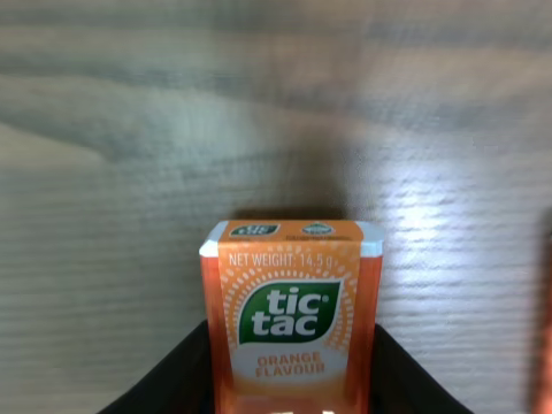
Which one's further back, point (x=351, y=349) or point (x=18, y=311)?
Point (x=18, y=311)

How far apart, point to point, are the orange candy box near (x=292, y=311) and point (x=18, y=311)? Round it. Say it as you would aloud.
Nine centimetres

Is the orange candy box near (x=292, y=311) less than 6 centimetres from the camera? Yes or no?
No

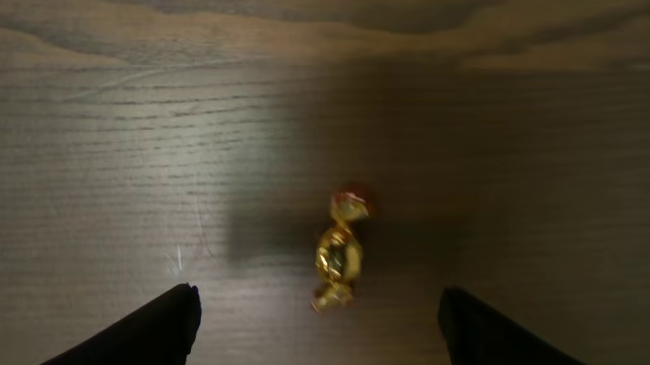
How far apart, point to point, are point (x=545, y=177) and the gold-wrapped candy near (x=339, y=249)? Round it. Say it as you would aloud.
Ten centimetres

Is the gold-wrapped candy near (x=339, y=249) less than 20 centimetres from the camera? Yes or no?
Yes

